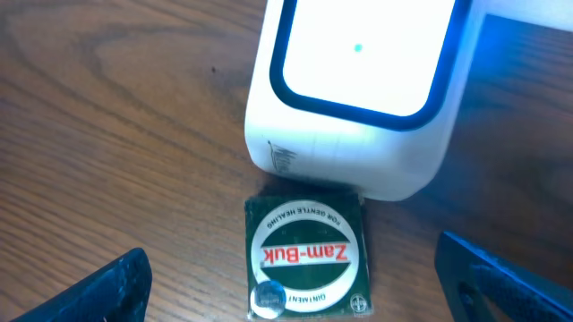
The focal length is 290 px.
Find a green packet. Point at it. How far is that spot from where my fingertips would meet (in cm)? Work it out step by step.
Where the fingertips would meet: pixel (283, 266), depth ≈ 9.5 cm
Green packet: pixel (307, 268), depth ≈ 14.5 cm
Forward = object depth - fingertip depth = 14.5 - 9.5 = 5.0 cm
Right of the fingertips ≈ 1.2 cm
Down from the fingertips ≈ 2.0 cm
Total distance = √(forward² + right² + down²) = √(5.0² + 1.2² + 2.0²) = 5.5 cm
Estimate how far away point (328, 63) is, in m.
0.12
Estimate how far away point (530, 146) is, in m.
0.18
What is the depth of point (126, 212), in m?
0.19
